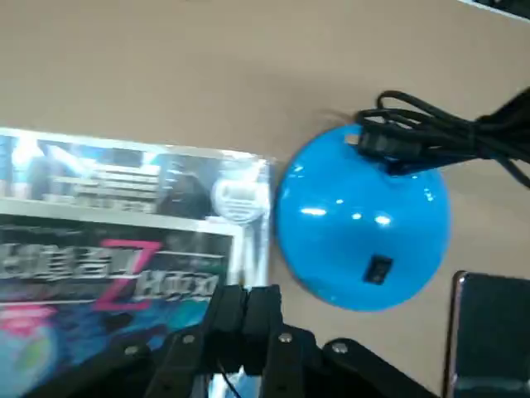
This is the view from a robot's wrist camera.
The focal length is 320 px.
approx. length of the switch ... 2 cm
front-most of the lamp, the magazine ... the magazine
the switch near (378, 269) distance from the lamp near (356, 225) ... 4 cm
